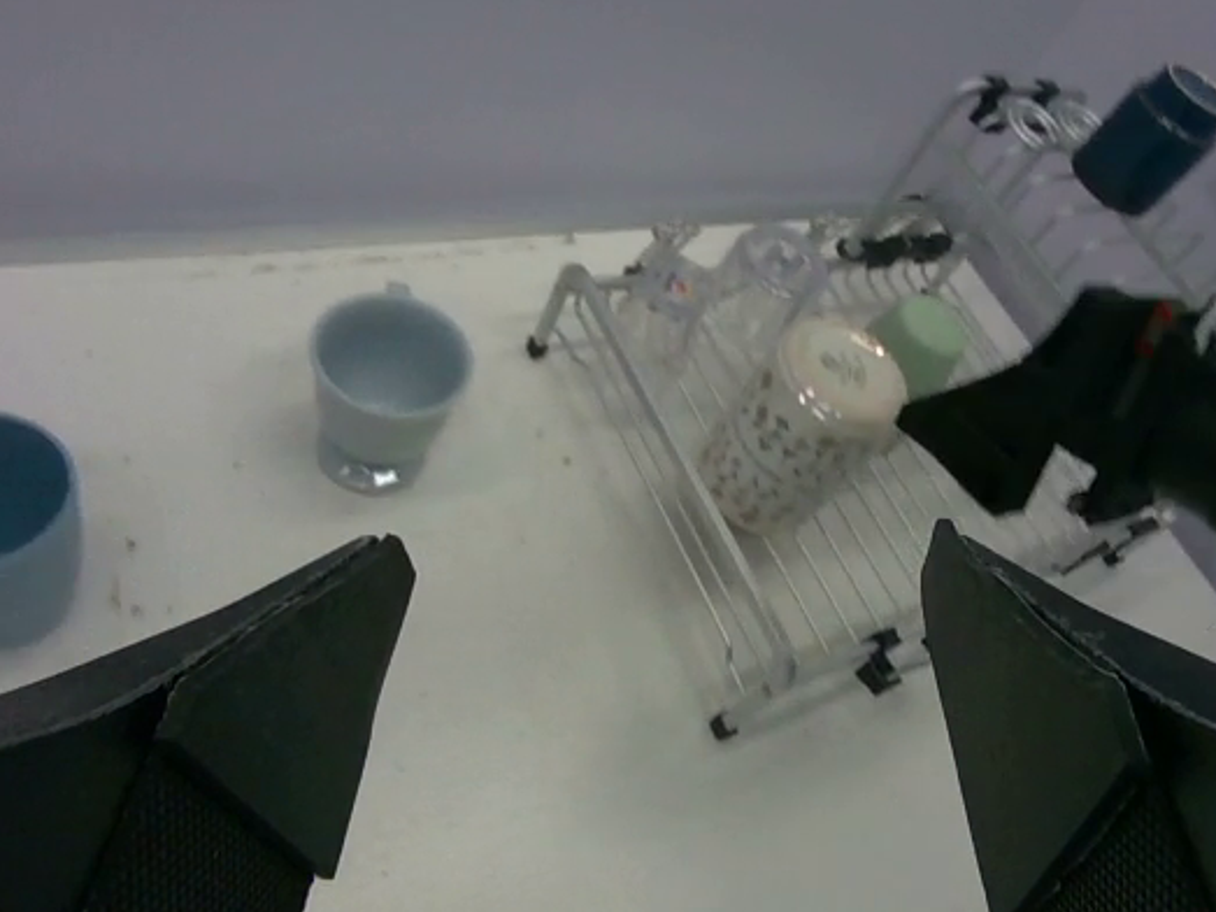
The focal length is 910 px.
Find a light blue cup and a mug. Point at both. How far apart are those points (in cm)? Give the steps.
Light blue cup: pixel (15, 524), depth ~ 42.2 cm
Mug: pixel (391, 361), depth ~ 53.0 cm
Offset across the image ~ 16.6 cm
Depth offset = 53.0 - 42.2 = 10.8 cm
Total distance = sqrt(offset across the image**2 + depth offset**2) = sqrt(16.6**2 + 10.8**2) = 19.8 cm
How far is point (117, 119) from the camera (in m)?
0.535
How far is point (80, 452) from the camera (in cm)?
48.8
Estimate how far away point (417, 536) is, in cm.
53.9
